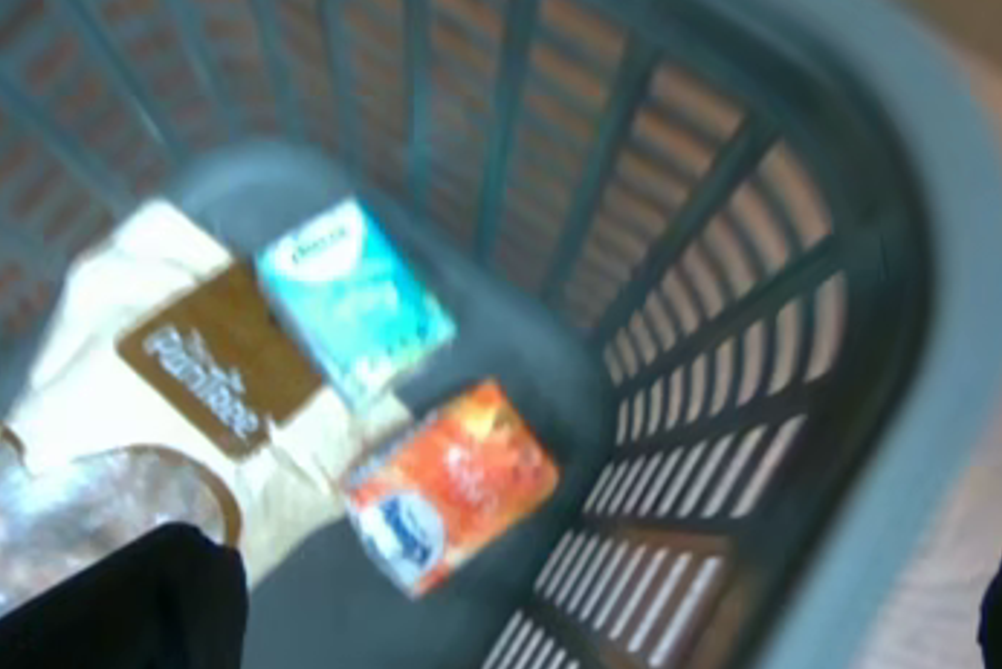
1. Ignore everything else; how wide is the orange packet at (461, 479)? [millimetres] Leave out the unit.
52
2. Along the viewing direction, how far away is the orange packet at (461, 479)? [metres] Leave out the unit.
0.373
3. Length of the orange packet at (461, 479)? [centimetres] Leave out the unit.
7.7
